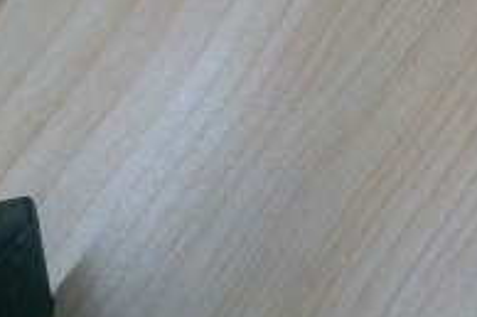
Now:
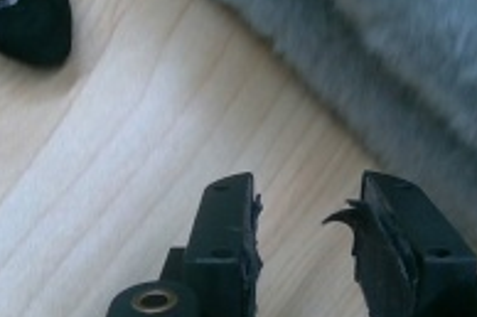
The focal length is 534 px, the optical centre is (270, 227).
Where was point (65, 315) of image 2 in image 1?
out of view
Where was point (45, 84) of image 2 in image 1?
out of view
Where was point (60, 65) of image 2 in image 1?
out of view
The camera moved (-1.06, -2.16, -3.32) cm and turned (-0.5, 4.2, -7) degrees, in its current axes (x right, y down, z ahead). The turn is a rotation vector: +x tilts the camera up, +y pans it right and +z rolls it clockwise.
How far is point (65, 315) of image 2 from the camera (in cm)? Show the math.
Match in image 1: out of view, so can't triangulate
Estimated depth ~ 12.7 cm
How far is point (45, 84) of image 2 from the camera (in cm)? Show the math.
Match in image 1: out of view, so can't triangulate
Estimated depth ~ 15.0 cm
